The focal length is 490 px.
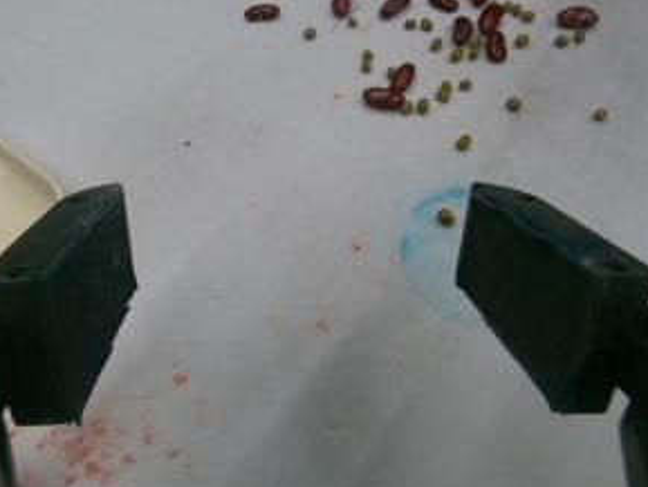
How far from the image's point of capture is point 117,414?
0.14 metres

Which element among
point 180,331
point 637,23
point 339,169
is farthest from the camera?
point 637,23

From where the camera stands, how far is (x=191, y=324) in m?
0.15

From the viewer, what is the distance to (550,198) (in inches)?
6.45

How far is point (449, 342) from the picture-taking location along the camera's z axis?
142 millimetres

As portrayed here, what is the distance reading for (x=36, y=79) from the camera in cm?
22.8

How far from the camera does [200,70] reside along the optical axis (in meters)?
0.22

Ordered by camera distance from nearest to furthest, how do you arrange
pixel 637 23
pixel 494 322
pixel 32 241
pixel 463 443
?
pixel 32 241, pixel 494 322, pixel 463 443, pixel 637 23

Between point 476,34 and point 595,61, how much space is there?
1.77 inches

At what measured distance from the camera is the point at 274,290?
155 millimetres

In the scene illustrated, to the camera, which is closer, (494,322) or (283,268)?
(494,322)

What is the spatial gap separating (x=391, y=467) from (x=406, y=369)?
0.086 ft

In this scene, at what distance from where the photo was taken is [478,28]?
0.21 meters

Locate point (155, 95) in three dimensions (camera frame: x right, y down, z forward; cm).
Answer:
(-7.6, -6.7, 21.2)

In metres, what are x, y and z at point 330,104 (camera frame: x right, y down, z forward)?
(0.002, -0.056, 0.197)

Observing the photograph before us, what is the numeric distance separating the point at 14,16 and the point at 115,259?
0.834ft

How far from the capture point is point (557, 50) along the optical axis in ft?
0.65

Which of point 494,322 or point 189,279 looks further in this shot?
point 189,279

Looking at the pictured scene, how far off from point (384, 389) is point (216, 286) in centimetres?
6.2

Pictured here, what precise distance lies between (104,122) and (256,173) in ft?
0.27

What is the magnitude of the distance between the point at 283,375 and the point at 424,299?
0.05 metres

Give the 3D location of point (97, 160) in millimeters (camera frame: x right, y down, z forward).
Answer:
(-95, -35, 194)

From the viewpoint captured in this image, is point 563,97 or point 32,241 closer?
point 32,241
